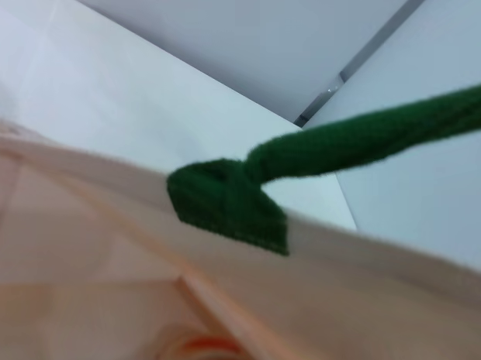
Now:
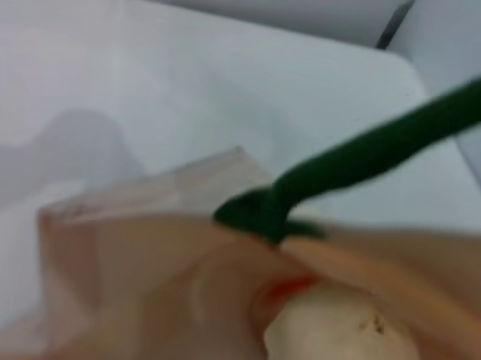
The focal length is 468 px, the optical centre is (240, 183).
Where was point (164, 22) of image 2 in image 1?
[108, 25]
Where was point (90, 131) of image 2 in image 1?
[0, 108]
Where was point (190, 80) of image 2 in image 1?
[125, 90]
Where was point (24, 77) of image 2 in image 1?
out of view
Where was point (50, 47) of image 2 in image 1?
out of view
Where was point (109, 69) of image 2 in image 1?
[37, 50]
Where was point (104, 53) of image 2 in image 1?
[35, 33]
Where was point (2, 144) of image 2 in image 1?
out of view
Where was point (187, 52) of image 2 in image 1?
[126, 61]
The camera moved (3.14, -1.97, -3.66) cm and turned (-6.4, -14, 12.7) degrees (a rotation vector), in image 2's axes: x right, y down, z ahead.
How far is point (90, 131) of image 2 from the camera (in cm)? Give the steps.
In image 1: (0, 108)
Lens distortion: small
Corrected for the turn = (0, 108) rotated by (6.4, 14, -12.7) degrees = (112, 102)
Disparity in y = 102 - 131 = -29 px
Pixels from centre = 102 - 183 = -81 px
Depth = (focal length * move down - pixels from centre * move ahead) / disparity = (468 * (-1.97) - (-81) * (-3.66)) / (-29) = (-921.96 - 296.46) / (-29) = -1218.42 / (-29) = 42.0 cm
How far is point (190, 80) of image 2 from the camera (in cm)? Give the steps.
In image 1: (125, 90)
Lens distortion: small
Corrected for the turn = (125, 90) rotated by (6.4, 14, -12.7) degrees = (216, 54)
Disparity in x = 216 - 190 = 26 px
Pixels from centre = 216 - 240 = -24 px
Depth = (focal length * move right - pixels from centre * move ahead) / disparity = (468 * 3.14 - (-24) * (-3.66)) / 26 = (1469.52 - 87.84) / 26 = 1381.68 / 26 = 53.1 cm
